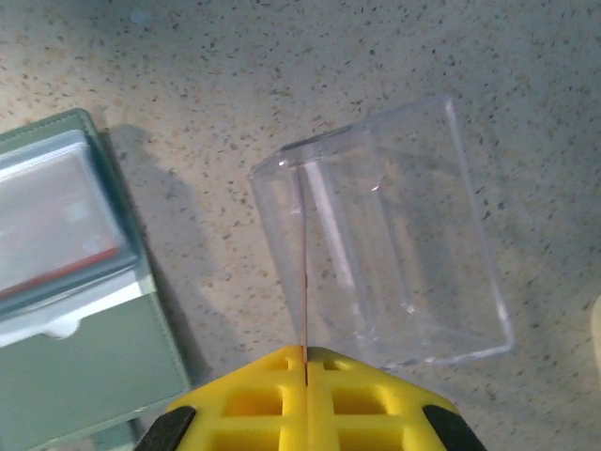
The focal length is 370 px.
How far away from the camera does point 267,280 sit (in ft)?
0.66

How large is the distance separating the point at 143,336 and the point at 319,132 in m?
0.14

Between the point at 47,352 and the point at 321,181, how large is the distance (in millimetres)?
168

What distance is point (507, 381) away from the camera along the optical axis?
209mm

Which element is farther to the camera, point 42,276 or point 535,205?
point 535,205

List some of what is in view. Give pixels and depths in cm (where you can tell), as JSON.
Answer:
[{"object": "thin red credit card", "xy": [305, 272], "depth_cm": 19.9}, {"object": "clear plastic box", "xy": [413, 264]}]

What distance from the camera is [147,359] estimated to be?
0.19 m

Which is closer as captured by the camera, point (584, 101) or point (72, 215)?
point (72, 215)

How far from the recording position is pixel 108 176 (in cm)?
18.7

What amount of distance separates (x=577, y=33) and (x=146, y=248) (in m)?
0.26

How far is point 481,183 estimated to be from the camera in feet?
0.66

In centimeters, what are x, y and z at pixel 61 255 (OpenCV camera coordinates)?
(-12.0, 1.3, 18.1)

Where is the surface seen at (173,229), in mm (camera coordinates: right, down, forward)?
(-69, 0, 196)

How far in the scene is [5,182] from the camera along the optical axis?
0.584ft

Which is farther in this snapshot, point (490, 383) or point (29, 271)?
point (490, 383)

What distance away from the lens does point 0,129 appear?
0.620ft

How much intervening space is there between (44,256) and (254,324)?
0.364 ft

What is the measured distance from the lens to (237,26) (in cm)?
19.2
